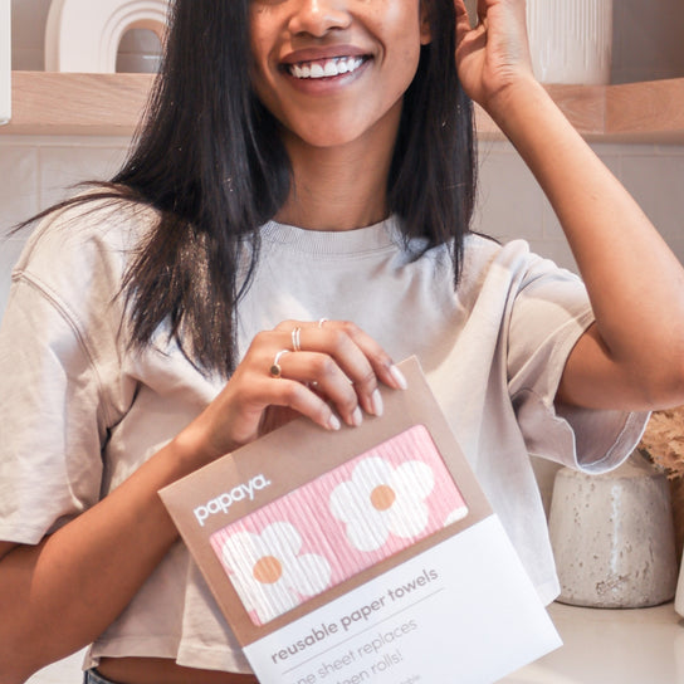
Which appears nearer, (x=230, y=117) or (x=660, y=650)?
(x=230, y=117)

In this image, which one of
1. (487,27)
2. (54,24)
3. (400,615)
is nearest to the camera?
(400,615)

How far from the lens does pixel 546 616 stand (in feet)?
3.41

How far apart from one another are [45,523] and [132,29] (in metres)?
0.93

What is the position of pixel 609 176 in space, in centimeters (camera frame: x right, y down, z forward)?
(20, -13, 114)

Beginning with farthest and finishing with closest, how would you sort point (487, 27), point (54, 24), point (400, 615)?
point (54, 24), point (487, 27), point (400, 615)

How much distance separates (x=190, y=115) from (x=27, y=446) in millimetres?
283

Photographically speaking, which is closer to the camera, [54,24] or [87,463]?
[87,463]

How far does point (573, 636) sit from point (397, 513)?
32.1 inches

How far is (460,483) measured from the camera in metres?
1.00

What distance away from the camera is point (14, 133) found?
178cm

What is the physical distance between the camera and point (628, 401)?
1.12 m

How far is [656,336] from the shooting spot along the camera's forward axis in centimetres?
108

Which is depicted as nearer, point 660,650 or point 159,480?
point 159,480

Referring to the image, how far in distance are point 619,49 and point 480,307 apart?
3.25 feet

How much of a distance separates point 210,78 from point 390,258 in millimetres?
212

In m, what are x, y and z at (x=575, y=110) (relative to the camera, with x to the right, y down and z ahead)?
(0.28, -0.28, 1.79)

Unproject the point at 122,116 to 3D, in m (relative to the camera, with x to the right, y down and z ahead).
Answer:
(-0.23, -0.24, 1.58)

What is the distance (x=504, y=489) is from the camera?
1194 millimetres

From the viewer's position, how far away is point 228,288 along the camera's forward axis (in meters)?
1.11

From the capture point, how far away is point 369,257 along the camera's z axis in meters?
1.20

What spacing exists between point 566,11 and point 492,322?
2.58 ft

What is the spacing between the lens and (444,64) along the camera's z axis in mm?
1229
